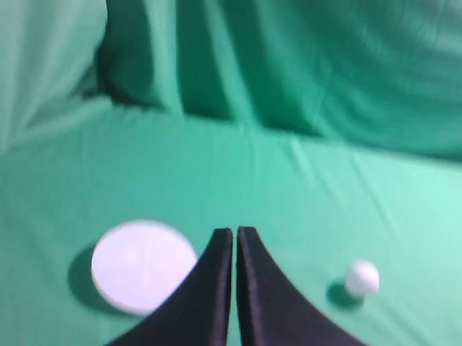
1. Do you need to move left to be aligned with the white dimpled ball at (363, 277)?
Nope.
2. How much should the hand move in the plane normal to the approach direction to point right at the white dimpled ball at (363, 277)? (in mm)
Right 151 millimeters and down 205 millimeters.
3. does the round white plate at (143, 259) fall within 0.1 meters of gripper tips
Nope.
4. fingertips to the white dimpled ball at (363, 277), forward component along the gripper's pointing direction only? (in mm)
About 241 millimeters.
